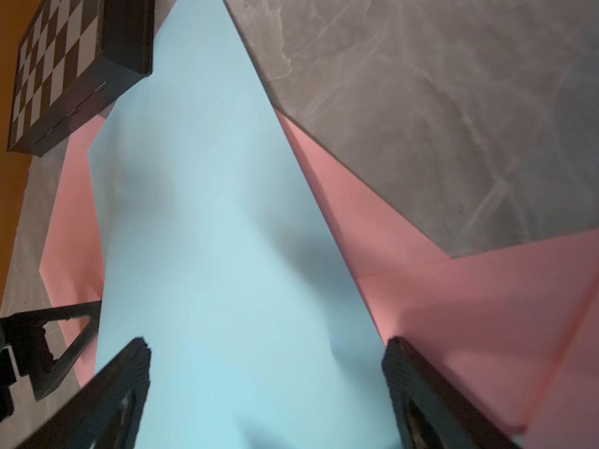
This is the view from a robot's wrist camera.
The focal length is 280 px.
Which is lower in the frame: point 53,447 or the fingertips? Point 53,447 is lower in the frame.
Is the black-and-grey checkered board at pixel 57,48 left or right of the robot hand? The black-and-grey checkered board at pixel 57,48? left.
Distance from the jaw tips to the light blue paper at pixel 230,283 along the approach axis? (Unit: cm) The light blue paper at pixel 230,283 is 5.3 cm ahead.
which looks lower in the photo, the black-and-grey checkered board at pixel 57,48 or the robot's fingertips The robot's fingertips are lower in the photo.
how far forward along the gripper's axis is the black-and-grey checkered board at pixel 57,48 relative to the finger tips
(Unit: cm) 24.6 cm more.
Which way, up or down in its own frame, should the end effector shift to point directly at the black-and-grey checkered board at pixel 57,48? In the gripper's frame, pointing straight at the black-and-grey checkered board at pixel 57,48 requires the gripper to move up.
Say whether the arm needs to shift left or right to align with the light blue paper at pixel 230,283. I'd say left.
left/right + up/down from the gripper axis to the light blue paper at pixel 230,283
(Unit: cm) The sideways and vertical offset from the gripper's axis to the light blue paper at pixel 230,283 is 2.1 cm left and 2.1 cm down.
